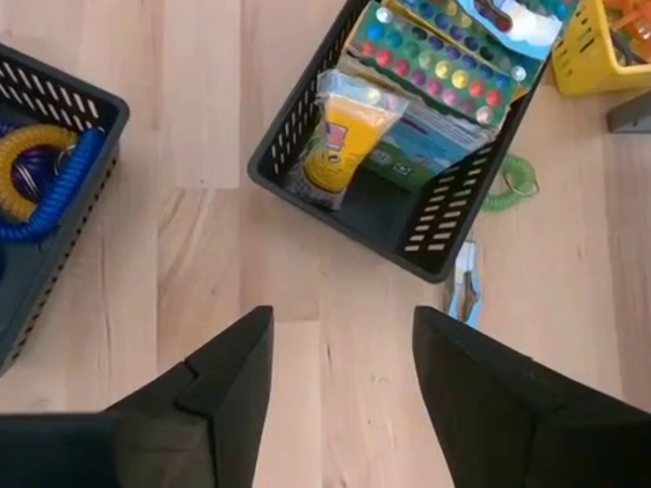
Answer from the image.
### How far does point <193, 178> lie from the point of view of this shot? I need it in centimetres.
Approx. 25.7 centimetres.

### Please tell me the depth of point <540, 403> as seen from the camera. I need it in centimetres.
Approx. 6.3 centimetres.

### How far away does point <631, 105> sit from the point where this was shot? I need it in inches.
Approx. 11.9 inches.

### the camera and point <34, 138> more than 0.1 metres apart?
Yes.

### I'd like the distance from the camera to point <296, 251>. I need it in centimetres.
Approx. 26.4 centimetres.

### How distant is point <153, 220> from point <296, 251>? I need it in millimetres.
Approx. 84 millimetres.

